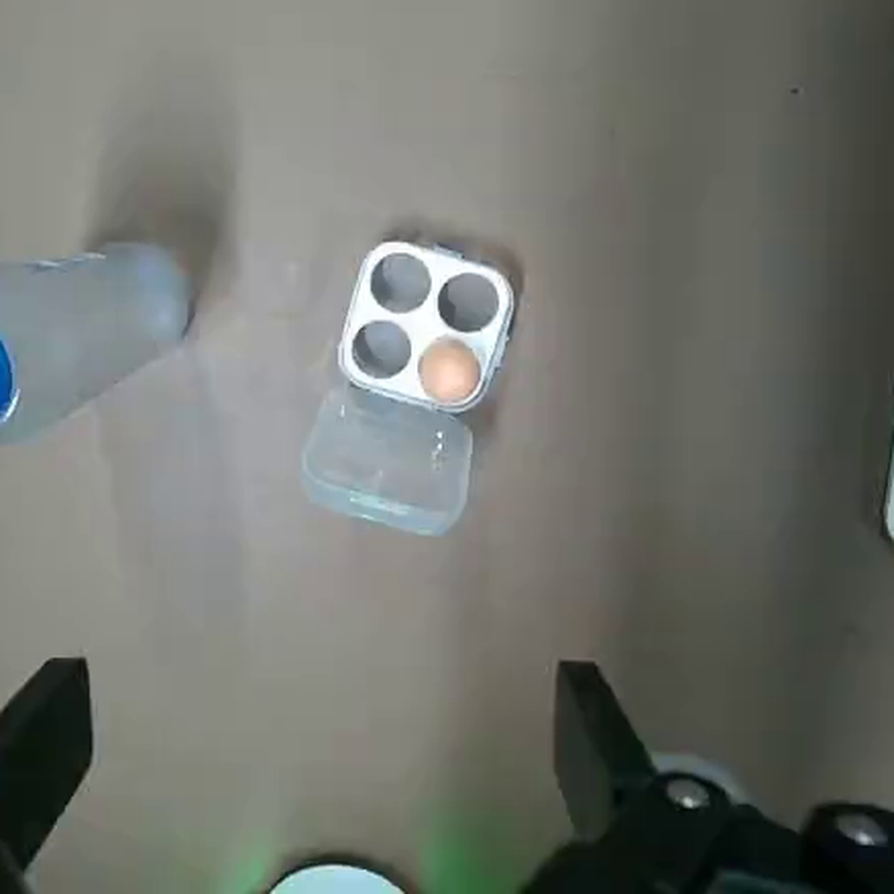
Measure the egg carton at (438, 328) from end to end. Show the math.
Physical size ~ 10.6 cm
Edges: (351, 305), (504, 347)
Size in the image = sqrt((504 - 351)**2 + (347 - 305)**2) = 159 px
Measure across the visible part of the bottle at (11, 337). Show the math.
Physical size ~ 8.8 cm
Edges: (0, 263), (26, 434)
Size in the image = sqrt((26 - 0)**2 + (434 - 263)**2) = 173 px
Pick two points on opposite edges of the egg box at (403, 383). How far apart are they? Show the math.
Physical size ~ 9.4 cm
Edges: (341, 367), (474, 403)
Size in the image = sqrt((474 - 341)**2 + (403 - 367)**2) = 138 px
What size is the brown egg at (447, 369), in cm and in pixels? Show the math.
Physical size ~ 4.2 cm
Edges: (426, 349), (471, 393)
Size in the image = sqrt((471 - 426)**2 + (393 - 349)**2) = 63 px
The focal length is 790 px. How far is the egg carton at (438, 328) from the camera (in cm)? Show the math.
Distance = focal length * physical size / size in the image = 790 * 10.6 / 159 = 52.7 cm
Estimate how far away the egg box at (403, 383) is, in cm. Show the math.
Distance = focal length * physical size / size in the image = 790 * 9.4 / 138 = 53.8 cm
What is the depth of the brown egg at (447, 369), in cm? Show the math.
Distance = focal length * physical size / size in the image = 790 * 4.2 / 63 = 52.7 cm
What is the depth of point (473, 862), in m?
0.674
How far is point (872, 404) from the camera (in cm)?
55.0
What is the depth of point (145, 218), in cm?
55.5
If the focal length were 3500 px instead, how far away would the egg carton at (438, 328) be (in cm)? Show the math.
Distance = focal length * physical size / size in the image = 3500 * 10.6 / 159 = 233.3 cm
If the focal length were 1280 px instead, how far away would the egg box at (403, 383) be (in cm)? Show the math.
Distance = focal length * physical size / size in the image = 1280 * 9.4 / 138 = 87.2 cm
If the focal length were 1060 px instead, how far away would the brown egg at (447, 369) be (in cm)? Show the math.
Distance = focal length * physical size / size in the image = 1060 * 4.2 / 63 = 70.7 cm
